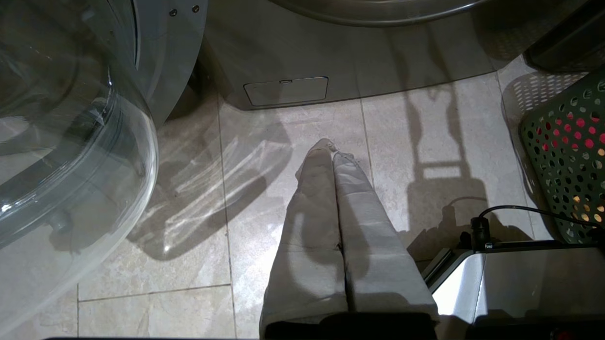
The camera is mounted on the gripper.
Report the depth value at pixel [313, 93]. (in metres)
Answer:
Its depth is about 0.698 metres.
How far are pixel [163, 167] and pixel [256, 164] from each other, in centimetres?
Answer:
I'd say 22.2 centimetres.
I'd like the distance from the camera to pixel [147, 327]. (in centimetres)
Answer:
69.5 centimetres, roughly.
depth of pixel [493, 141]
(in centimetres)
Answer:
74.6 centimetres from the camera.
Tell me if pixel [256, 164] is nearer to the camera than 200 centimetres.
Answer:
yes
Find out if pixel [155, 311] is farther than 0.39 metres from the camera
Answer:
yes
